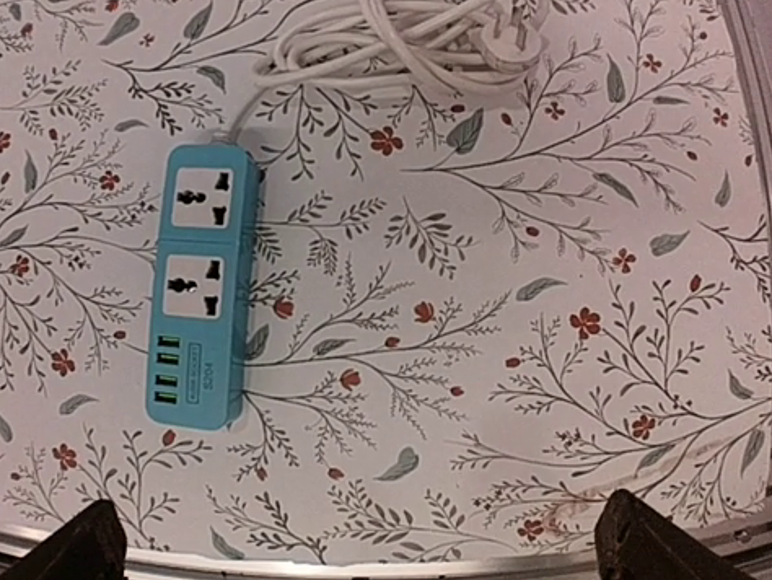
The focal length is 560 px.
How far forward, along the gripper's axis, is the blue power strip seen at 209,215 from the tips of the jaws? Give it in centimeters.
around 21.8 centimeters

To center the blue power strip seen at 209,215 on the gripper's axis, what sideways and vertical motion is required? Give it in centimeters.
left 8.0 centimeters; down 2.2 centimeters

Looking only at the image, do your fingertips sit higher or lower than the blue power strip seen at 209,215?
lower

